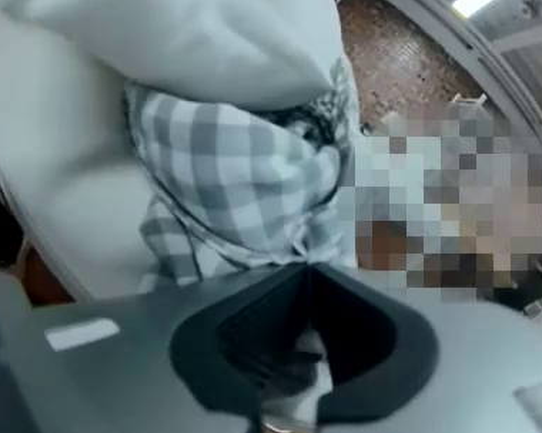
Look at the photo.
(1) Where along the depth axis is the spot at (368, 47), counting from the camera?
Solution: Roughly 2.01 metres.
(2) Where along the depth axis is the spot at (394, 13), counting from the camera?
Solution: Roughly 1.65 metres.
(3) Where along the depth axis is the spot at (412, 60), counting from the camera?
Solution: Roughly 1.89 metres.
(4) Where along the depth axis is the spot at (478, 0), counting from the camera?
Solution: Roughly 0.64 metres.
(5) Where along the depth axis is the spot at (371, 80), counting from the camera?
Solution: Roughly 2.21 metres.
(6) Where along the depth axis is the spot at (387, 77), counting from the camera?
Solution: Roughly 2.13 metres.
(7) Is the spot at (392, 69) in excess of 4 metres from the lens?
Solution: No.
